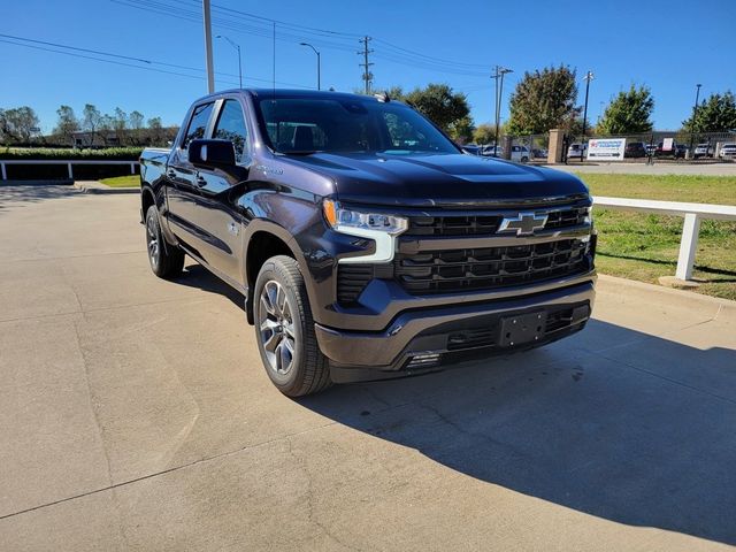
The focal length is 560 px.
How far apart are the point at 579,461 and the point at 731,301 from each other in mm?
3538

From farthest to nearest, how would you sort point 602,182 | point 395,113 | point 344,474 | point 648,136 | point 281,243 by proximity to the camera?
point 648,136 → point 602,182 → point 395,113 → point 281,243 → point 344,474

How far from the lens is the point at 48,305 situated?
5480mm

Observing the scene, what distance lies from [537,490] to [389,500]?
2.35 ft

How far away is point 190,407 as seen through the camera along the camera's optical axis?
3426 millimetres

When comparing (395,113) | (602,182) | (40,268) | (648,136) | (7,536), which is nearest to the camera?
(7,536)

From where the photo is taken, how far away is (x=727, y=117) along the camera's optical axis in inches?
2483

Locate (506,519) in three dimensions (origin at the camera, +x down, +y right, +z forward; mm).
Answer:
(1073, 611, 2459)

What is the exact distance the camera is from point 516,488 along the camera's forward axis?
2.68 meters

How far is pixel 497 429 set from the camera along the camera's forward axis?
3.21 m

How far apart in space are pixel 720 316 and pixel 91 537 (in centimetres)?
536

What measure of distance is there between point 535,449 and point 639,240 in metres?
6.49

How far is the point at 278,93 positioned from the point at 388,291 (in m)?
2.32

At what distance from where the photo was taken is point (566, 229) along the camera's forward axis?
3342 millimetres

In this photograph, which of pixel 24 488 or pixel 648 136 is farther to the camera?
pixel 648 136

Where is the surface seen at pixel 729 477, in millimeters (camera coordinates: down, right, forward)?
(999, 1791, 2760)

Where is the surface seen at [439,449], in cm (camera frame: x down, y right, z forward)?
(94, 39, 301)

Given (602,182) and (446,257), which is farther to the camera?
(602,182)

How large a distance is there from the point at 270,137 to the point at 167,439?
2.07 metres

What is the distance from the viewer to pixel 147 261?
767cm

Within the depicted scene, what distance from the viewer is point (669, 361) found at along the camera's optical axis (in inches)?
167

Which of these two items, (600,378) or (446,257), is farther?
(600,378)

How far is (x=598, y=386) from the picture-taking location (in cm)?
379
